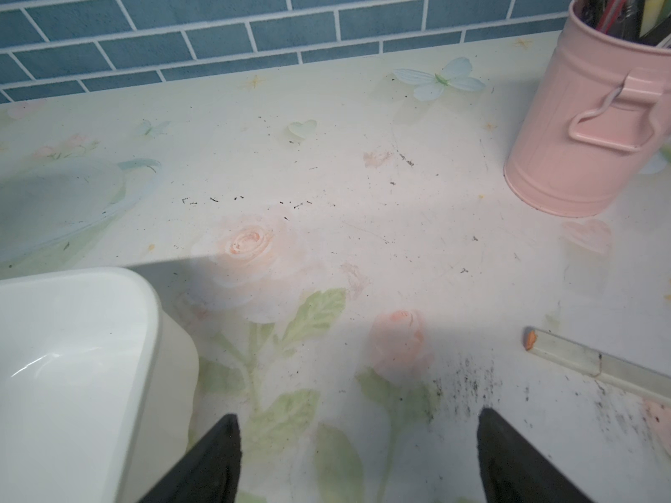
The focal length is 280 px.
> How much does the wrist need to advance for the fingertips to be even with the box at 32,369, in millimeters? Digits only.
82
> Left/right offset of the box at 32,369 with respect to the end effector, in millimeters? Digits only. Use signs: + is right.
-227
